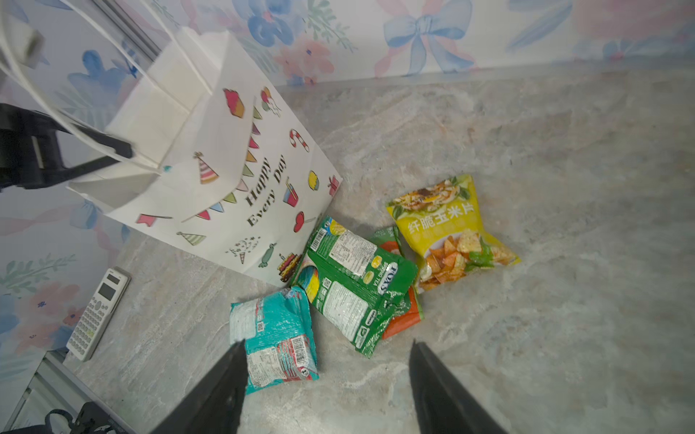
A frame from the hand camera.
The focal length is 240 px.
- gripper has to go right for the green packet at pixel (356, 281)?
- yes
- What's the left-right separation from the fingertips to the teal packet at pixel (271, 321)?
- 8.2 cm to the left
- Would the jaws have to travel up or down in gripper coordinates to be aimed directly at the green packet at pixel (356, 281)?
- down
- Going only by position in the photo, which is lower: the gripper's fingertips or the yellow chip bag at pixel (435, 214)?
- the gripper's fingertips
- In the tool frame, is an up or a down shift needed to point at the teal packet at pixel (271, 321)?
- down
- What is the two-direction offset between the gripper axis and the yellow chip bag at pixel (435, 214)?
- 15.1 cm to the right; 6.1 cm down
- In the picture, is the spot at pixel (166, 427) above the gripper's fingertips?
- no
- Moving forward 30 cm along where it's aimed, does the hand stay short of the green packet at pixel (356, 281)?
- no
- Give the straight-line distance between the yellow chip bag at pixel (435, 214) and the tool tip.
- ~29.0 cm
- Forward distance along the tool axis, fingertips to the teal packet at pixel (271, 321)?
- ~19.7 cm
